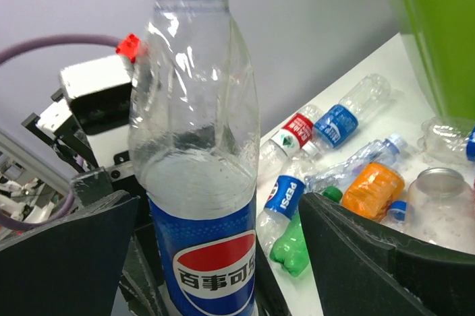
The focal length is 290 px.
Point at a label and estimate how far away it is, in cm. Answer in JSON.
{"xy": [337, 124], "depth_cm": 58.3}
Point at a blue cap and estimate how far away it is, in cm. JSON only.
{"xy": [398, 207], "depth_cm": 41.6}
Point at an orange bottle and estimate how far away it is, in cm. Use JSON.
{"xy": [376, 188], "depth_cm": 43.3}
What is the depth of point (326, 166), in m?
0.588
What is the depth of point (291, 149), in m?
0.628
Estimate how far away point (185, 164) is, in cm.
10.6
